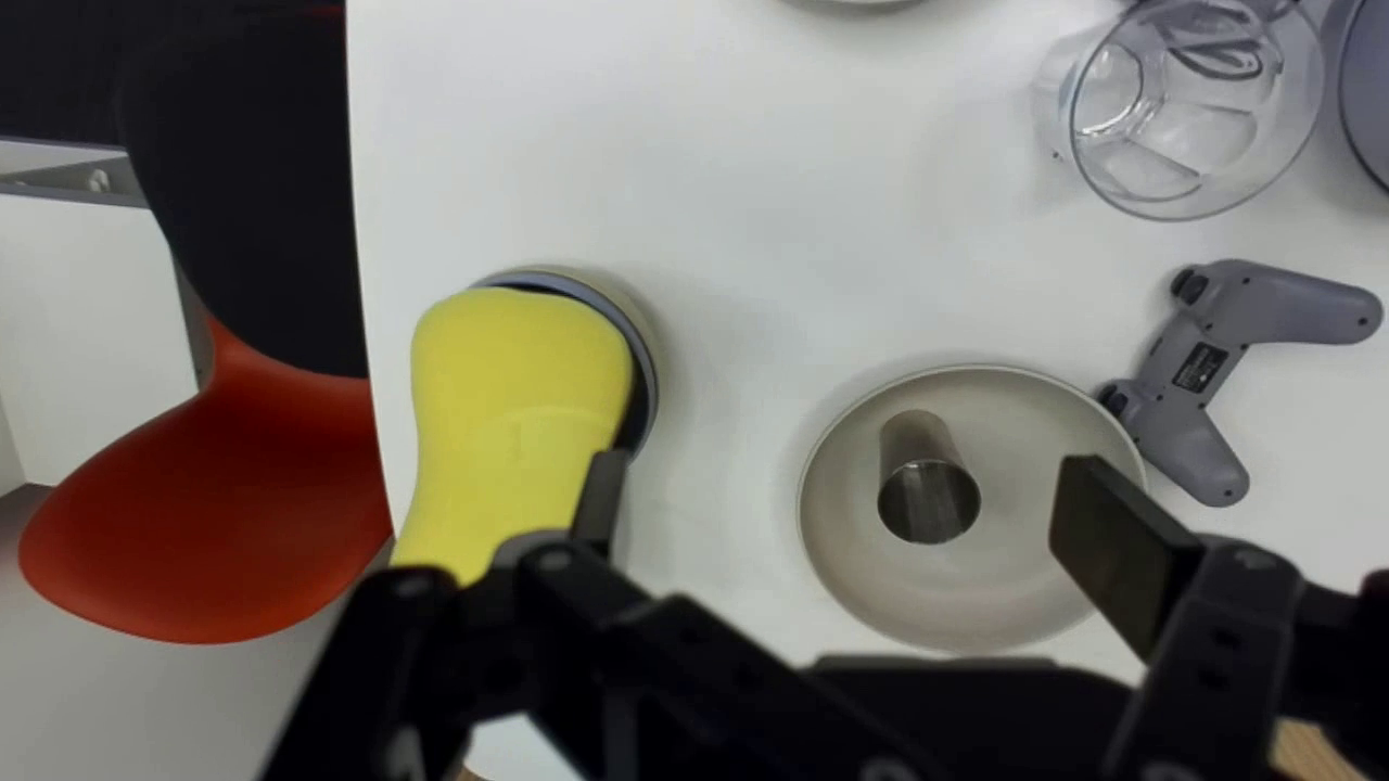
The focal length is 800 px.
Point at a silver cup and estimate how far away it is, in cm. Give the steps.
Position in the image: (928, 489)
Endpoints: (877, 501), (960, 459)
Size in the image = √((960 − 877)² + (501 − 459)²) = 93 px
True size ≈ 5.4 cm
Distance from the camera = focal length × true size ÷ size in the image = 800 × 5.4 ÷ 93 = 46.5 cm
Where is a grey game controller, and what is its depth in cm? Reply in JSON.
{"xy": [1251, 305], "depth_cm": 45.6}
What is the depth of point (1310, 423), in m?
0.513
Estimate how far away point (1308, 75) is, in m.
0.424
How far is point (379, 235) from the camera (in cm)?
57.1
